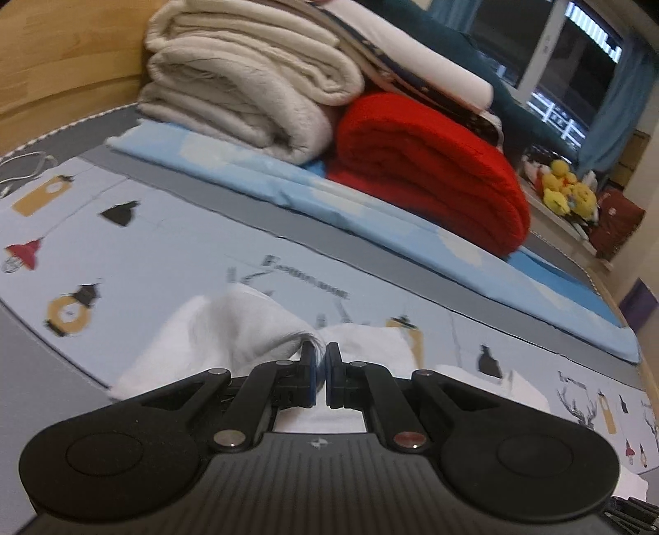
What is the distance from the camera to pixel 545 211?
1.090 m

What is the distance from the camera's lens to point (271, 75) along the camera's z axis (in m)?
0.567

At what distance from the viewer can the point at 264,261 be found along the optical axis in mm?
427

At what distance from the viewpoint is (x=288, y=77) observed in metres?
0.598

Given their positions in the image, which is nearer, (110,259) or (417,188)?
(110,259)

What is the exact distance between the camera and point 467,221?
705 millimetres

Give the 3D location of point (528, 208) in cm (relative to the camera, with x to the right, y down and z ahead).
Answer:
(54.5, -17.7, 66.0)

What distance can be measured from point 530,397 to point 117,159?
0.880 m

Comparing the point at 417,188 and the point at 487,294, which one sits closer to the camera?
the point at 487,294

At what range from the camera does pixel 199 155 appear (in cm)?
56.2

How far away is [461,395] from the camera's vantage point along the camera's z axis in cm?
8.0

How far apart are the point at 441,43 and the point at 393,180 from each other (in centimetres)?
45.0

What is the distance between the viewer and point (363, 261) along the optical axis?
511 millimetres

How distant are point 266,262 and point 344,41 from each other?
578 mm

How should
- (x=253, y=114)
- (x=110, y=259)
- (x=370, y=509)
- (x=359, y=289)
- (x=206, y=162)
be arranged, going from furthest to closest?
(x=253, y=114) > (x=206, y=162) > (x=359, y=289) > (x=110, y=259) > (x=370, y=509)

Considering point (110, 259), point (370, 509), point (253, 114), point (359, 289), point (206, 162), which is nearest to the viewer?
point (370, 509)

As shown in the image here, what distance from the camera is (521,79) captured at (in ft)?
4.555

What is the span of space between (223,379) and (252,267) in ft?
1.073

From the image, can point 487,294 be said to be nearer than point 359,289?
No

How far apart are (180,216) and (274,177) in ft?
0.716

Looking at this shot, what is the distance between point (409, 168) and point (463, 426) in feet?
2.220

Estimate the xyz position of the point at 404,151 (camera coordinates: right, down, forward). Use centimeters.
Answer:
(18.4, -27.4, 62.1)

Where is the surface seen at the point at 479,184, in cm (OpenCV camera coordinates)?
(36.7, -21.1, 62.0)
